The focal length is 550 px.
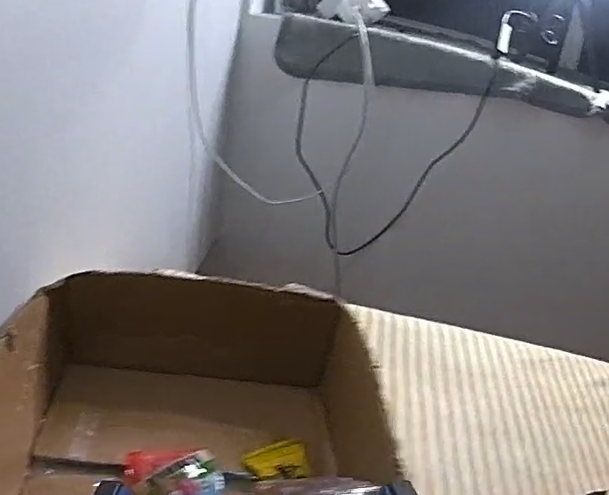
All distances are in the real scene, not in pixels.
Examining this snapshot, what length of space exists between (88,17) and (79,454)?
9.25 inches

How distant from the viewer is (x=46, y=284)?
0.917 feet

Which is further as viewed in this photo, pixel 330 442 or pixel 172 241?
pixel 172 241

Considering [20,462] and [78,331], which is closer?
[20,462]

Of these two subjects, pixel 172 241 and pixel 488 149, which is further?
pixel 488 149

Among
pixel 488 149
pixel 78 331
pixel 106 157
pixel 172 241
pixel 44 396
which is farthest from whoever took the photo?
pixel 488 149

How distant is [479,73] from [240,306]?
503mm

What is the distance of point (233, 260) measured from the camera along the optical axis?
2.552ft

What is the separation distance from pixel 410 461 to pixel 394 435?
0.283 feet

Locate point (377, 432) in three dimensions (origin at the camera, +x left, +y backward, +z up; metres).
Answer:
(-0.032, -0.222, -0.078)

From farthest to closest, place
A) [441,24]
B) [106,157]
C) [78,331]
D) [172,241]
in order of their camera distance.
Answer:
[441,24] > [172,241] > [106,157] > [78,331]

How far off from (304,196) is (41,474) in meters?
0.549

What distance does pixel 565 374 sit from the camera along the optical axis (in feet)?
1.242

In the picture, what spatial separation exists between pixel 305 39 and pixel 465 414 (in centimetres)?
49.5

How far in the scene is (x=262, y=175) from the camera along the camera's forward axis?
2.365ft

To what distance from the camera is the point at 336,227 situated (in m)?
0.745

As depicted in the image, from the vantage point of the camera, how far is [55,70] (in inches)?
9.83

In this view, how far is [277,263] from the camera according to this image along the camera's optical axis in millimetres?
769

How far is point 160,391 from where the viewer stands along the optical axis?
287 mm

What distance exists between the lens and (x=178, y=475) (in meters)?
0.217

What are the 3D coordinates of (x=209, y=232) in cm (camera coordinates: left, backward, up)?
(12.3, -70.4, 2.1)

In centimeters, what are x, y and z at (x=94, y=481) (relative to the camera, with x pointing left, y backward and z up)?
(9.8, -22.3, -10.6)

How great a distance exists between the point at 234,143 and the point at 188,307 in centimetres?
45.0
